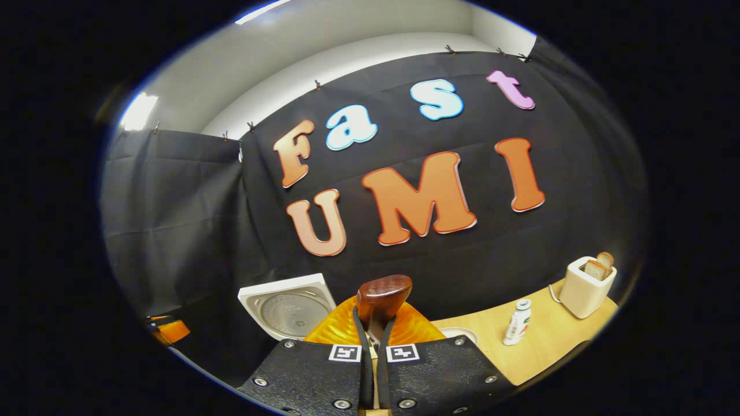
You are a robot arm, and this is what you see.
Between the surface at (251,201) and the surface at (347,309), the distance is 118.0 cm.
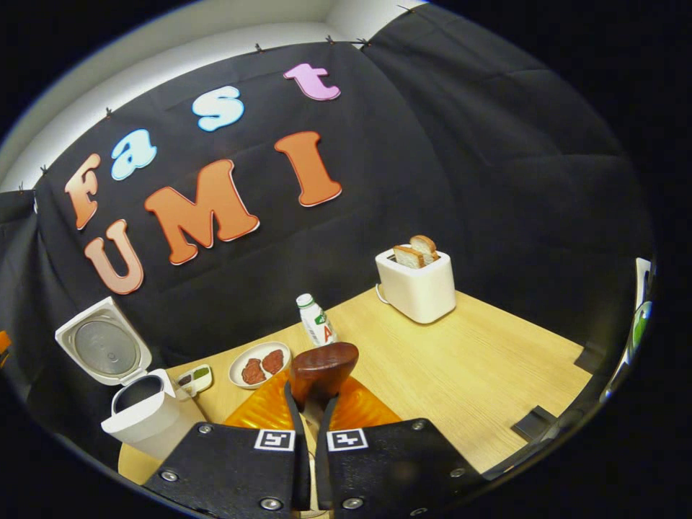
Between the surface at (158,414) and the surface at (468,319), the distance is 66.7 cm.
